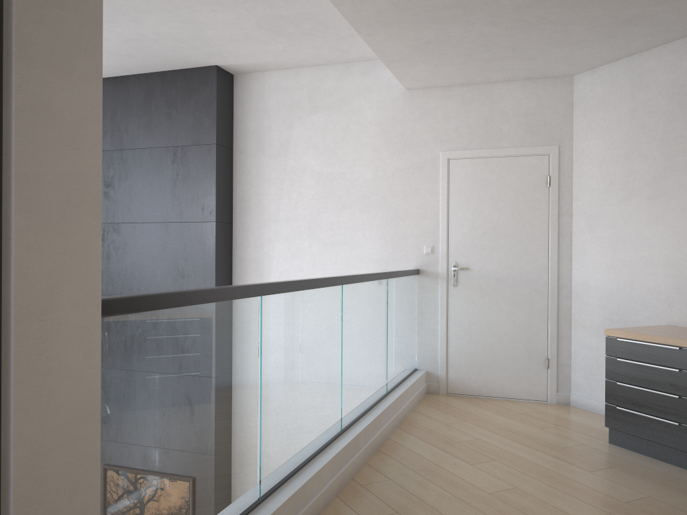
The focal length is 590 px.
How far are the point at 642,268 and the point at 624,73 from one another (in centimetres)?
146

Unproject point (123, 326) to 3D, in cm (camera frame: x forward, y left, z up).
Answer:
(165, 61, -19)

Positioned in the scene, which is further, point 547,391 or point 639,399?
point 547,391

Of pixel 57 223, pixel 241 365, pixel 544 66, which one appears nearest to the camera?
pixel 57 223

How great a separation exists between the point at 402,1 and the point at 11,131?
278 cm

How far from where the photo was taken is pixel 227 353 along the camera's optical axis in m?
2.18

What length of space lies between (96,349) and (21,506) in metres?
0.36

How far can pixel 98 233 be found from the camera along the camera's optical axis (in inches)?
56.2

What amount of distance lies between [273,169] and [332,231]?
2.80 ft

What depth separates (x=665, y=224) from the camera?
413 cm

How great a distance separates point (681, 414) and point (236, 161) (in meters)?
4.31

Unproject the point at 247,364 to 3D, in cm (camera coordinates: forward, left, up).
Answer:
(233, 38, -42)

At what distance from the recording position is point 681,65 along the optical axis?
4032mm

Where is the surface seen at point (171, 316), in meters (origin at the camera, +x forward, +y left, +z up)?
(1.86, 0.54, -0.19)

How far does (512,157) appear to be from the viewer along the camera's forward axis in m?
5.03

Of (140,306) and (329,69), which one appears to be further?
(329,69)

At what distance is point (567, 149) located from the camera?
16.0ft

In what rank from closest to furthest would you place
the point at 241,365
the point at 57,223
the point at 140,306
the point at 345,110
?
the point at 57,223 → the point at 140,306 → the point at 241,365 → the point at 345,110

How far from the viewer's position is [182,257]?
5723 millimetres

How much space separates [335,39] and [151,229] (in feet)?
8.35

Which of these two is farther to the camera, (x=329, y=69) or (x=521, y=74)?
(x=329, y=69)

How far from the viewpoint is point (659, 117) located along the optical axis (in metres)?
4.18

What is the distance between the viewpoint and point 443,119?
522cm
